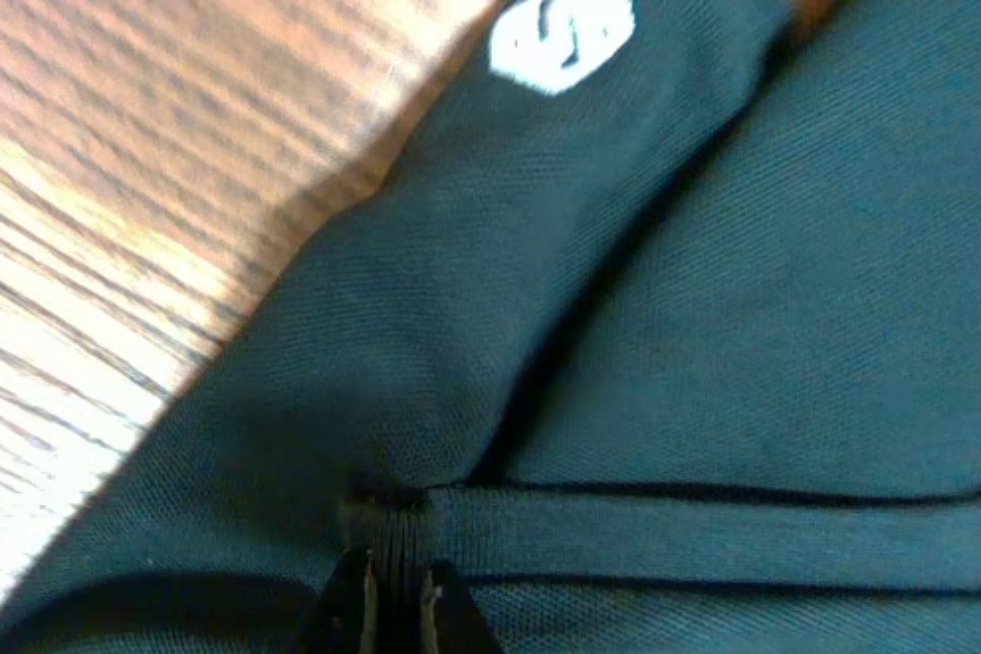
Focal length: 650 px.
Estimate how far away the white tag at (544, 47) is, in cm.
9.6
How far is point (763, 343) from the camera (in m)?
0.106
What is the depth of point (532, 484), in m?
0.109
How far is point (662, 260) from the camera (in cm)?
10.1
